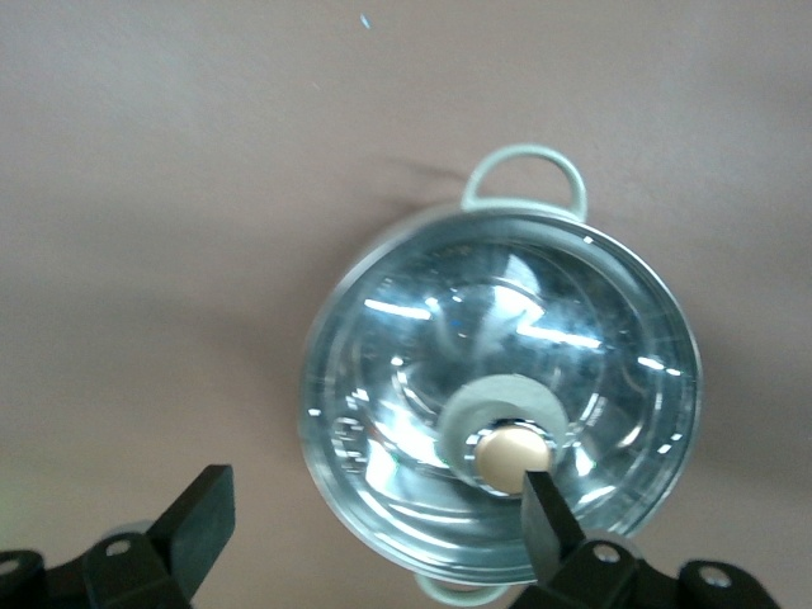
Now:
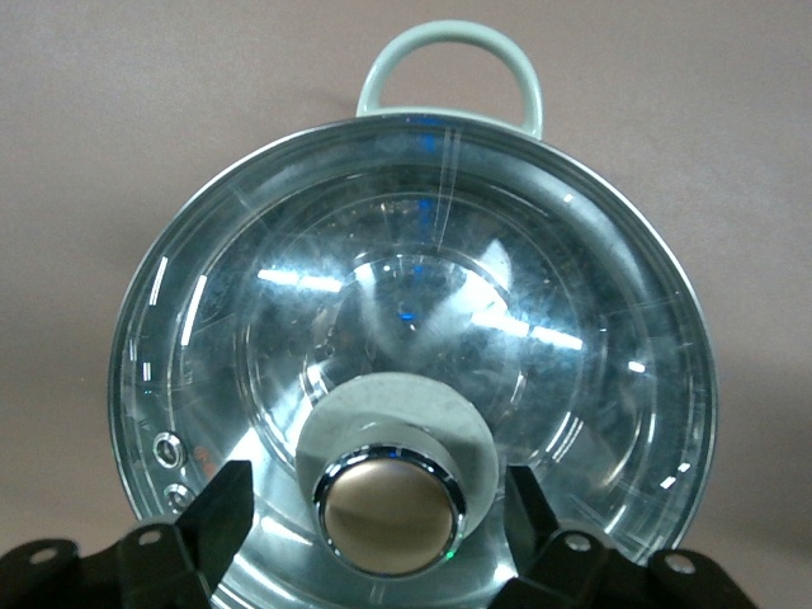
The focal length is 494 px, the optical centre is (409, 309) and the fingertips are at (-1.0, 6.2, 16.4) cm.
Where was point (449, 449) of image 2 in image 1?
[541, 420]
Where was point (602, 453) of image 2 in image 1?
[621, 422]
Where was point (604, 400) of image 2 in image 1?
[621, 383]
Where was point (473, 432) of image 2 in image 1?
[554, 409]
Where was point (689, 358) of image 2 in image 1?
[681, 355]
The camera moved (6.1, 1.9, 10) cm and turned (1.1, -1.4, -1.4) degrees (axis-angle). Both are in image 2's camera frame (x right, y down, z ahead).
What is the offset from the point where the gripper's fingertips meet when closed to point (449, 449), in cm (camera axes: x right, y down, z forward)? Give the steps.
Match in image 1: (541, 420)
Lens distortion: small
With the camera's turn undone = (541, 420) rotated by (-1.1, 1.4, 1.4) degrees = (552, 434)
Parallax in x = 552 − 449 = 103 px
Pixels from centre = 552 − 409 = 143 px
Depth = (focal length × move right − pixels from centre × move ahead) ÷ parallax = (494 × 6.1 − 143 × 10) ÷ 103 = (3013.4 − 1430) ÷ 103 = 1583.4 ÷ 103 = 15.4 cm
Right of the camera = (x − centre x) × depth ÷ focal length = (449 − 409) × 15.4 ÷ 494 = 1.2 cm
Down from the camera = (y − centre y) × depth ÷ focal length = (449 − 309) × 15.4 ÷ 494 = 4.4 cm
Offset = (right, down, depth) − fingertips = (1.2, 4.4, 15.4) − (-1.0, 6.2, 16.4) = (2.2, -1.8, -1.0) cm
Between the fingers? no
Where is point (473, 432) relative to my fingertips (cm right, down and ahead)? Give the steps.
Match in image 1: (554, 409)
Lens distortion: small
With the camera's turn undone = (554, 409) rotated by (-1.1, 1.4, 1.4) degrees = (565, 423)
Parallax in x = 565 − 473 = 92 px
Pixels from centre = 565 − 409 = 156 px
Depth = (focal length × move right − pixels from centre × move ahead) ÷ parallax = (494 × 6.1 − 156 × 10) ÷ 92 = (3013.4 − 1560) ÷ 92 = 1453.4 ÷ 92 = 15.8 cm
Right of the camera = (x − centre x) × depth ÷ focal length = (473 − 409) × 15.8 ÷ 494 = 2.0 cm
Down from the camera = (y − centre y) × depth ÷ focal length = (432 − 309) × 15.8 ÷ 494 = 3.9 cm
Offset = (right, down, depth) − fingertips = (2.0, 3.9, 15.8) − (-1.0, 6.2, 16.4) = (3.0, -2.3, -0.6) cm
Between the fingers? no
